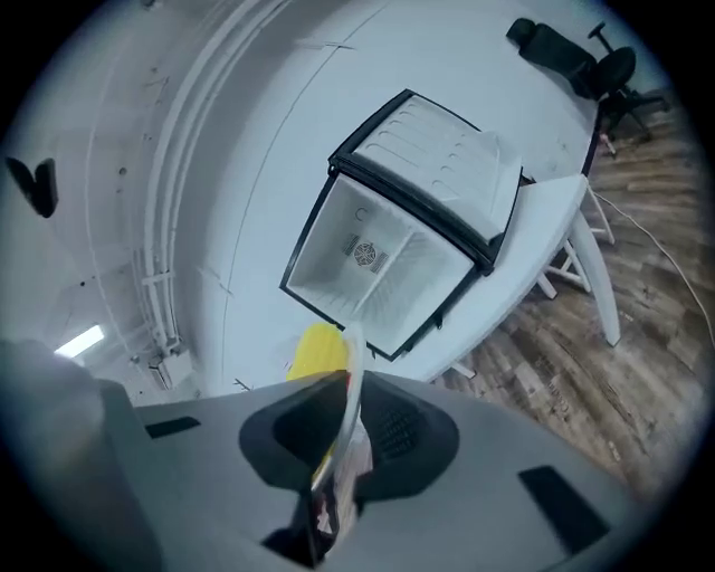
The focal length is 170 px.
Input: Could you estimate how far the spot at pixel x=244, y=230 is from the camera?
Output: 1256 millimetres
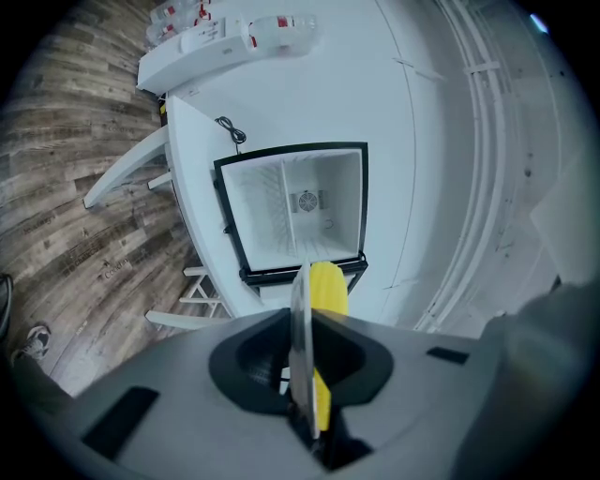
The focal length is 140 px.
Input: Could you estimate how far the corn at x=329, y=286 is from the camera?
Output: 146 millimetres
